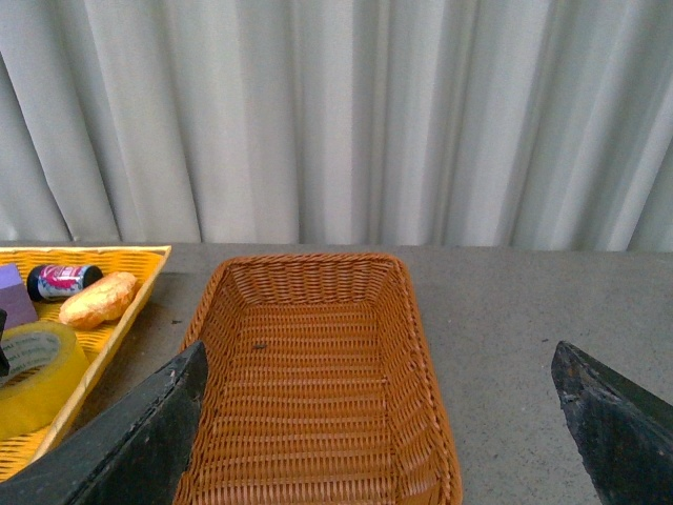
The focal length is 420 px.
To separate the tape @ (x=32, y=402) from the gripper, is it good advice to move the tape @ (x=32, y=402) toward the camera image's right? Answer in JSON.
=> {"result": "no"}
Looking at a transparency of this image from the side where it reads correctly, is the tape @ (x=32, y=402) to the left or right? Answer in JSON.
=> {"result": "left"}
